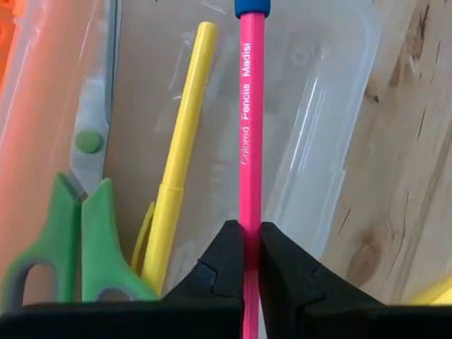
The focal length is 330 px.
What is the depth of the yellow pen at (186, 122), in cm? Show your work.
True span ≈ 12.3 cm
Endpoints: (150, 286), (209, 22)
Apparent span = √((209 − 150)² + (286 − 22)²) = 271 px
Distance = focal length × true span ÷ apparent span = 330 × 12.3 ÷ 271 = 15.0 cm
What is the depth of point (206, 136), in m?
0.161
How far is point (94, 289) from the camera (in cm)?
14.1
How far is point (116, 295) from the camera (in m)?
0.148
